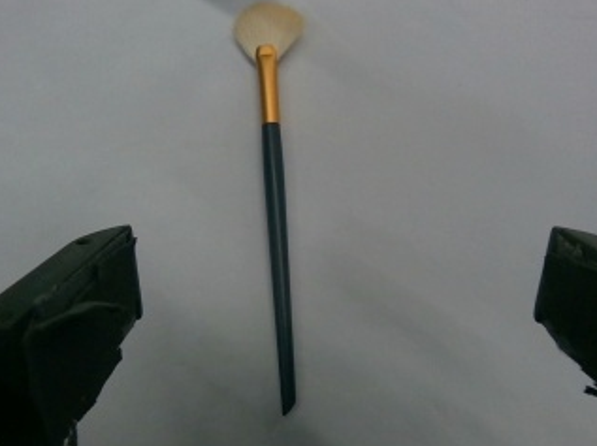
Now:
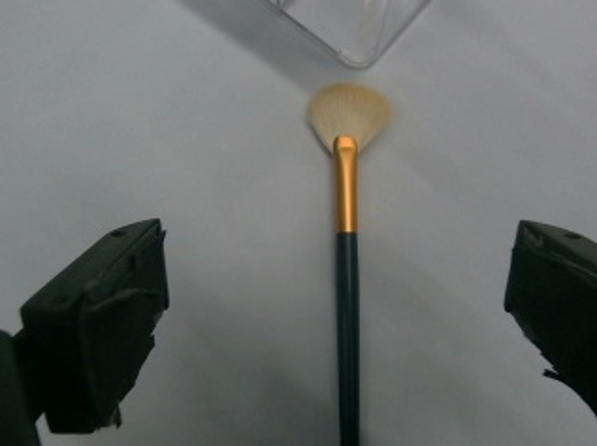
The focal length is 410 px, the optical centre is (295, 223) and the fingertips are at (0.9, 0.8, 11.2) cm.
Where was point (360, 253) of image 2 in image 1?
[284, 142]
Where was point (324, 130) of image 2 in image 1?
[248, 43]
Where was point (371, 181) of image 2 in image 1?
[292, 85]
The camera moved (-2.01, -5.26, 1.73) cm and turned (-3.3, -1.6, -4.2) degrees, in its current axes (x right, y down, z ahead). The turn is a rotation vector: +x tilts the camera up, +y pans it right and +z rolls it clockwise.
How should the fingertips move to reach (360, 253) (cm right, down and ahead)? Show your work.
In image 1: (284, 142)
Lens distortion: small
With the camera's turn undone = (284, 142) rotated by (3.3, 1.6, 4.2) degrees = (302, 117)
Parallax in y = 117 - 253 = -136 px
Pixels from centre = 117 - 223 = -106 px
Depth = (focal length * move down - pixels from centre * move ahead) / parallax = (410 * (-5.26) - (-106) * 1.73) / (-136) = (-2156.6 - (-183.38)) / (-136) = -1973.22 / (-136) = 14.5 cm
Right of the camera = (x - centre x) * depth / focal length = (360 - 295) * 14.5 / 410 = 2.3 cm
Down from the camera = (y - centre y) * depth / focal length = (253 - 223) * 14.5 / 410 = 1.1 cm
From the fingertips = (right, down, depth) - fingertips = (2.3, 1.1, 14.5) - (0.9, 0.8, 11.2) = (1.4, 0.3, 3.3) cm
Would the fingertips close on that exact spot? no
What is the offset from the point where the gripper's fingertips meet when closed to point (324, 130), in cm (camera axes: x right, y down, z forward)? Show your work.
In image 1: (248, 43)
Lens distortion: small
With the camera's turn undone = (248, 43) rotated by (3.3, 1.6, 4.2) degrees = (273, 12)
Parallax in y = 12 - 130 = -118 px
Pixels from centre = 12 - 223 = -211 px
Depth = (focal length * move down - pixels from centre * move ahead) / parallax = (410 * (-5.26) - (-211) * 1.73) / (-118) = (-2156.6 - (-365.03)) / (-118) = -1791.57 / (-118) = 15.2 cm
Right of the camera = (x - centre x) * depth / focal length = (324 - 295) * 15.2 / 410 = 1.1 cm
Down from the camera = (y - centre y) * depth / focal length = (130 - 223) * 15.2 / 410 = -3.4 cm
From the fingertips = (right, down, depth) - fingertips = (1.1, -3.4, 15.2) - (0.9, 0.8, 11.2) = (0.2, -4.2, 4.0) cm
Would the fingertips close on that exact spot? no
